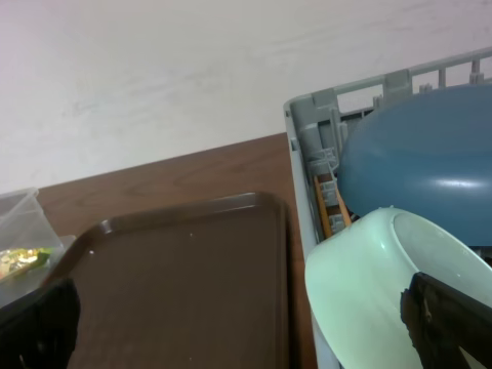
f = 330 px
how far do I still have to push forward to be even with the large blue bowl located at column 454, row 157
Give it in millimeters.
148 millimeters from the fingertips.
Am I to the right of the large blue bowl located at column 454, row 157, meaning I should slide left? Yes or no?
No.
